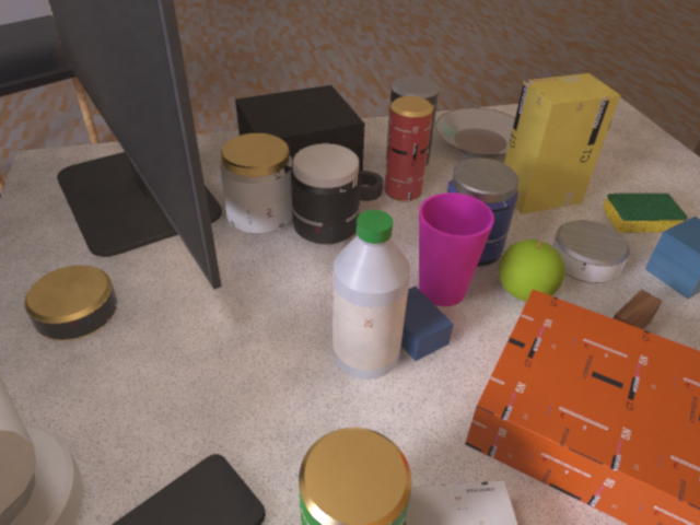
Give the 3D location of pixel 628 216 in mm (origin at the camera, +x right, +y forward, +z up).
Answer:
(357, 735, 60)

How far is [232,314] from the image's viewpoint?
0.624m

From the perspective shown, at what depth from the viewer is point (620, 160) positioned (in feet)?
2.914

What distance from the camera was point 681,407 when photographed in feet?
1.565

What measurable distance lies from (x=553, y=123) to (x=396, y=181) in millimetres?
207

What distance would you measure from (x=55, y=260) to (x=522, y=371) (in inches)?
21.29

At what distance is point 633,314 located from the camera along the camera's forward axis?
1.952 feet

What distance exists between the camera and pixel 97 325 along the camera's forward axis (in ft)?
1.947

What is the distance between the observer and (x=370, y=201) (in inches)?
31.02

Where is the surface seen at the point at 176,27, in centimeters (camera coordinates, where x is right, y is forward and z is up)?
(-11.6, 38.4, 15.7)

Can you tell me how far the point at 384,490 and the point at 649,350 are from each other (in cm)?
30.3

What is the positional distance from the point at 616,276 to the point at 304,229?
37.5 centimetres

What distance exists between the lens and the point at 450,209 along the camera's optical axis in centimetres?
62.6

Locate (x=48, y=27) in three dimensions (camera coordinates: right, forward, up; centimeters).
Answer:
(-87.5, 166.5, 68.2)

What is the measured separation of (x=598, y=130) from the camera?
0.717m

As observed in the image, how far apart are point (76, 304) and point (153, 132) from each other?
19.6 centimetres

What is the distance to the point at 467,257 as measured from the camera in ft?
1.917

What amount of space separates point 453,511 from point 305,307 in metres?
0.273
